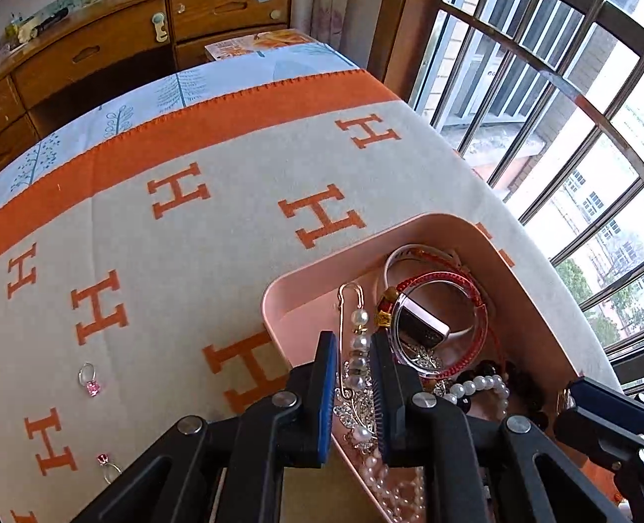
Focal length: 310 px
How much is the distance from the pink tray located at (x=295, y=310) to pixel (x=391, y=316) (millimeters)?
57

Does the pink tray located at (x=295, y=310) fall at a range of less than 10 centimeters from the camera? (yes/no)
No

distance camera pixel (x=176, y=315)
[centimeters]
17.1

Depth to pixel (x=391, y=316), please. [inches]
5.9

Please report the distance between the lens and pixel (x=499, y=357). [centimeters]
15.7

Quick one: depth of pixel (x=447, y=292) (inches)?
6.4

